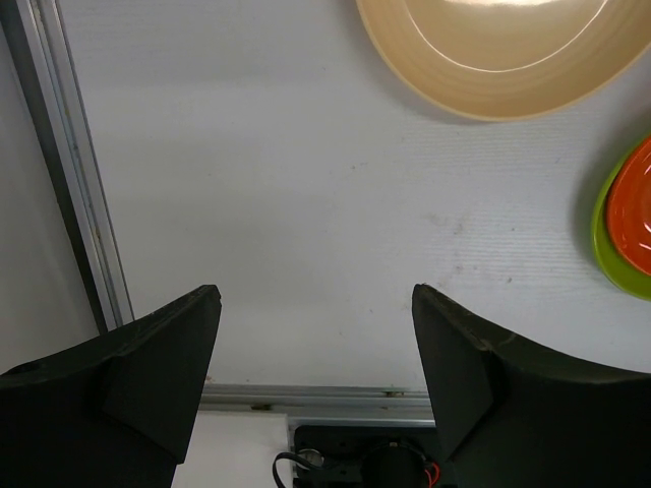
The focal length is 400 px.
> i need the depth for the point at x=519, y=107
A. 0.135 m
B. 0.038 m
C. 0.071 m
D. 0.255 m
D
> What distance is the point at x=330, y=205 from the camera at?
A. 0.163 m
B. 0.589 m
C. 0.086 m
D. 0.310 m
D
> What's the range from the camera to the point at x=73, y=68?
A. 0.145 m
B. 0.281 m
C. 0.546 m
D. 0.075 m
B
> Less than 0.58 m between the lens and the point at x=277, y=188?
A. No
B. Yes
B
